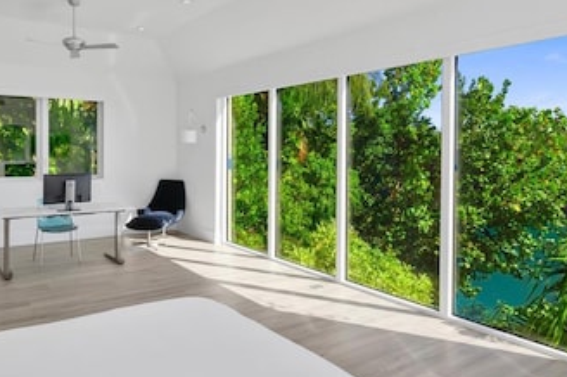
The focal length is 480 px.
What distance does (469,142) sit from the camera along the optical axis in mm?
4009

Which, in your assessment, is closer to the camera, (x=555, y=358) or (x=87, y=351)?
(x=87, y=351)

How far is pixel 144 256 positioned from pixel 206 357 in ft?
14.5

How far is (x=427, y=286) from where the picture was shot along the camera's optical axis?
4397mm

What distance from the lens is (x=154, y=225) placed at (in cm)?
631

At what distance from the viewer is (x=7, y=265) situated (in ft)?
15.6

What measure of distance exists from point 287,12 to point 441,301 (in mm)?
3033

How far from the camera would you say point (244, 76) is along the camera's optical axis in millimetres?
6251

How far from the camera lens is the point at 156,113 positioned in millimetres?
7617

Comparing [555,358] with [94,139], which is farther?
[94,139]

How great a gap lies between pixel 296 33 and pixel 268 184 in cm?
195

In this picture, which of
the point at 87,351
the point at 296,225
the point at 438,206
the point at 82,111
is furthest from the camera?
the point at 82,111

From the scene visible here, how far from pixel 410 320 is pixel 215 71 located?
443 cm

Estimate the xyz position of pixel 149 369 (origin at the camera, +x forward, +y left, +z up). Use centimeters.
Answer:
(169, 48, -63)

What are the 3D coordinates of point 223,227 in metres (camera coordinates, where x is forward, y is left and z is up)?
(6.97, 0.90, -0.55)

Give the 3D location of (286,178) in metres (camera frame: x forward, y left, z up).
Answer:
(5.95, -0.01, 0.13)

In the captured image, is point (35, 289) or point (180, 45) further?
point (180, 45)

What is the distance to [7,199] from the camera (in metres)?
6.39

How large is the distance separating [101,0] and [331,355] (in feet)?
13.4

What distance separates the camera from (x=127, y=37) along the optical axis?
20.7 ft

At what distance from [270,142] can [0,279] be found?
340 cm

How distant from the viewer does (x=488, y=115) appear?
12.8 ft

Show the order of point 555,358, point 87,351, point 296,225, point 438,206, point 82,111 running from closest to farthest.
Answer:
1. point 87,351
2. point 555,358
3. point 438,206
4. point 296,225
5. point 82,111
